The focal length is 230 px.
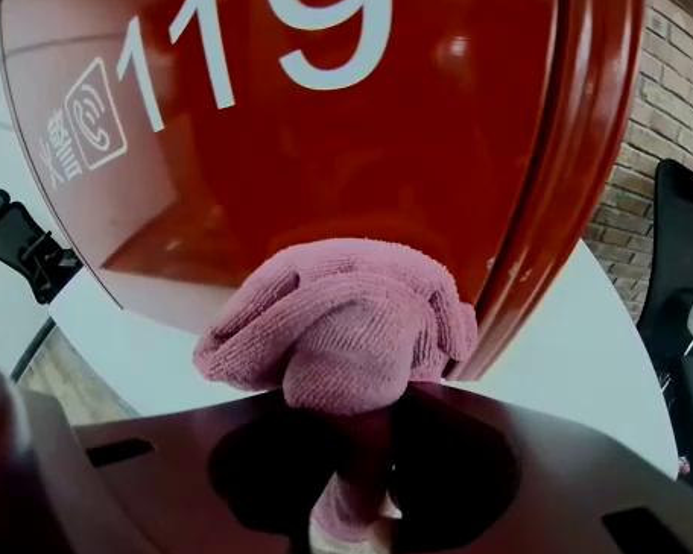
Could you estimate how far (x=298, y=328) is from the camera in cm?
8.5

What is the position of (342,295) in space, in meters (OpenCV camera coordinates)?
(-0.001, 0.007, 0.083)

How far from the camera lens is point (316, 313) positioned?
8.3 cm

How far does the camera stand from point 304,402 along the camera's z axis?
7.6cm

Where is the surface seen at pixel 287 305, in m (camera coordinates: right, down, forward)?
(-0.022, 0.011, 0.085)

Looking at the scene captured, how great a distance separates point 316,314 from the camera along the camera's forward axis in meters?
0.08

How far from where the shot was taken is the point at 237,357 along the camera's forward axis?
0.291 ft

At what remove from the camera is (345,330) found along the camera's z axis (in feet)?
0.26

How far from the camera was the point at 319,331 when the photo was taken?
0.273ft

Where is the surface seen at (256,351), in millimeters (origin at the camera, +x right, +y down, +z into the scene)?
(-36, 30, 88)

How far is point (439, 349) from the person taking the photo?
3.68 inches

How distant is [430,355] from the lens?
92mm
